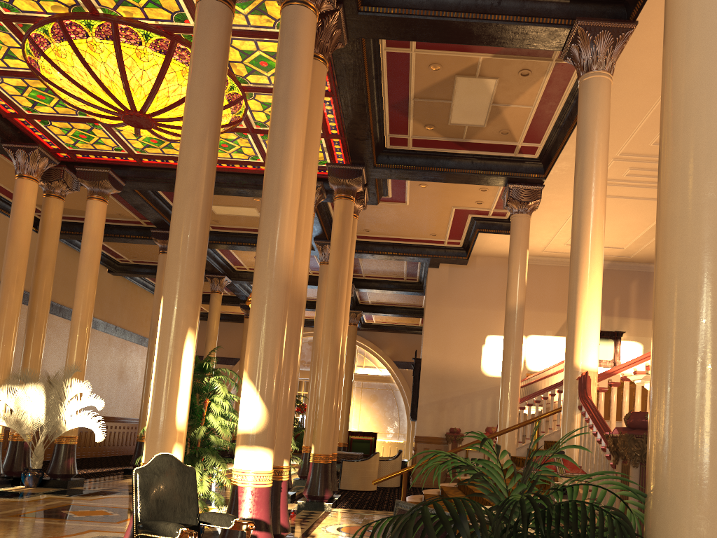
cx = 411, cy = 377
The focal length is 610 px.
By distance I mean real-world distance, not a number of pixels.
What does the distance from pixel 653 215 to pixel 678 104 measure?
38.7ft

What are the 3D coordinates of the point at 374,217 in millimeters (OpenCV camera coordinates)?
(-784, -3639, 13853)

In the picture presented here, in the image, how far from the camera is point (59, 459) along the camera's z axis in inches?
429

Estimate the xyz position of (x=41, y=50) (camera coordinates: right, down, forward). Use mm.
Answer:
(-4782, -4228, 7881)

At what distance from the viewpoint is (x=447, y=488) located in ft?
33.3

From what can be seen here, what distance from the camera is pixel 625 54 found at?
778cm

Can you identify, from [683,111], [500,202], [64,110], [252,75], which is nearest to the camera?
[683,111]

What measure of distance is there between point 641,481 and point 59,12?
336 inches

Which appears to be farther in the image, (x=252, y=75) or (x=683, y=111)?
(x=252, y=75)

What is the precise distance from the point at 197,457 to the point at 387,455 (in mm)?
21126

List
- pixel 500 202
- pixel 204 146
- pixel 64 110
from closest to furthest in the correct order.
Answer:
pixel 204 146, pixel 64 110, pixel 500 202

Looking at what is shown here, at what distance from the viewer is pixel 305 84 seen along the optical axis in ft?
19.1

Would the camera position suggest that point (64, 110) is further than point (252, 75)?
Yes

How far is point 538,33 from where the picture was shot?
684 centimetres

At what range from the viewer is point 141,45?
7643 mm

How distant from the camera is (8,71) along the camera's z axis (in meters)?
8.80

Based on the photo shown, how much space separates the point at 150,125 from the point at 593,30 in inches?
243

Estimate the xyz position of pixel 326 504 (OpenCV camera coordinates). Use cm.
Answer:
(-128, 207, 997)

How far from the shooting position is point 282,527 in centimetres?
618

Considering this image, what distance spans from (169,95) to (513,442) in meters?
7.51

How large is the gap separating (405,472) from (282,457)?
2.48 m

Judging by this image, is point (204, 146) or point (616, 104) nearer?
point (204, 146)

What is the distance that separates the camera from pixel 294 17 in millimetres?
5798
